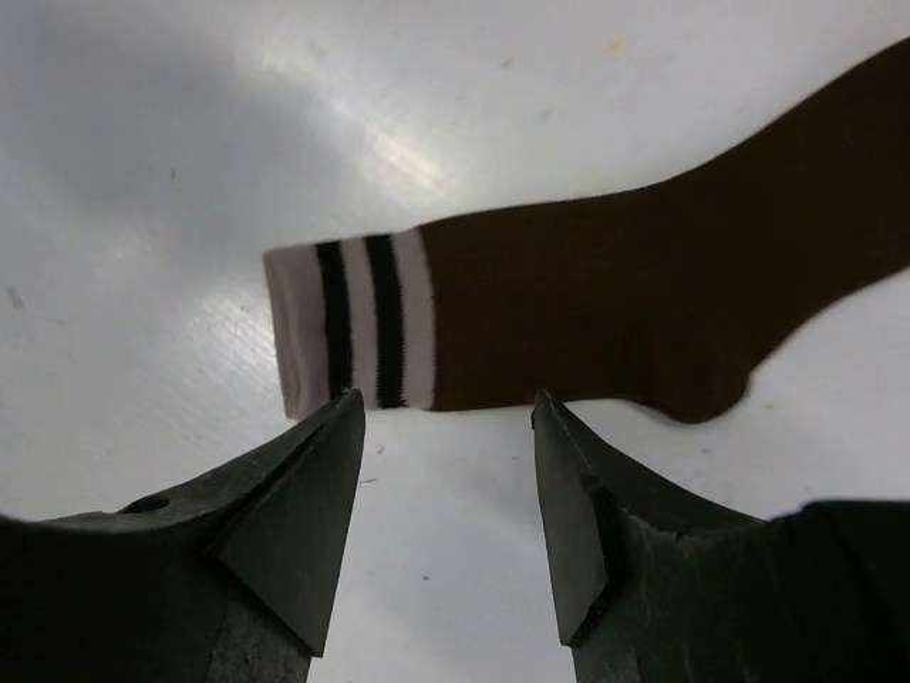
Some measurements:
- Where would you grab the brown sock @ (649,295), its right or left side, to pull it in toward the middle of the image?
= left
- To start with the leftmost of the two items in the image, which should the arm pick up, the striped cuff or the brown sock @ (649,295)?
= the striped cuff
